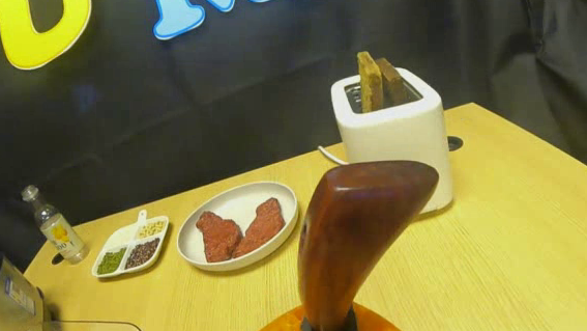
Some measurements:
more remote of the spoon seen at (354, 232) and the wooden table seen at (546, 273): wooden table
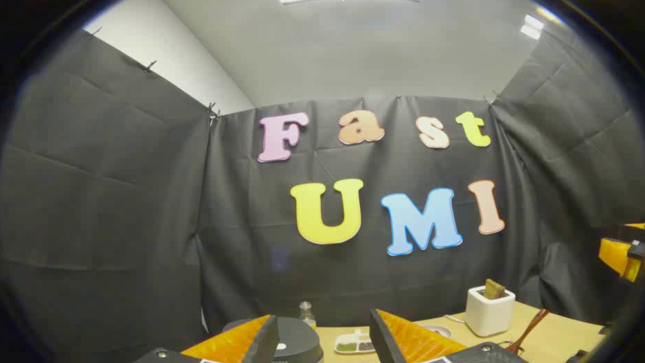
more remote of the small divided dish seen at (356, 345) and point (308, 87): point (308, 87)
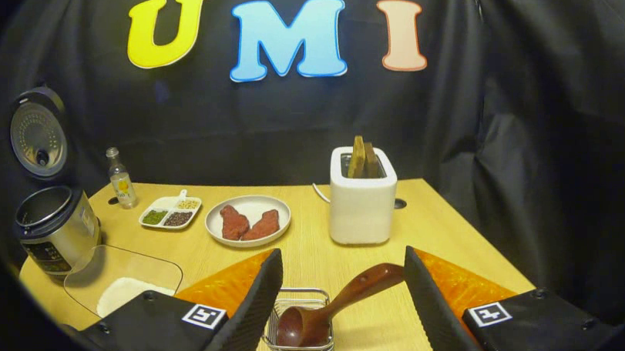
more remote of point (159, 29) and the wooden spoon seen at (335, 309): point (159, 29)
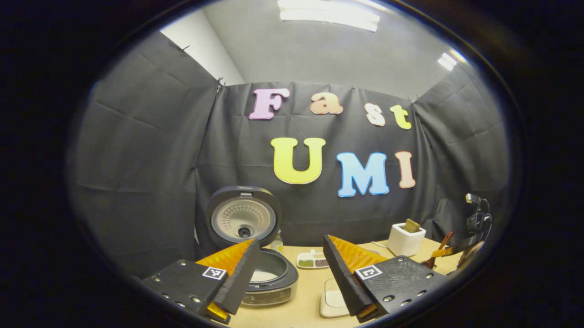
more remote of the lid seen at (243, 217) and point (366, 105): point (366, 105)
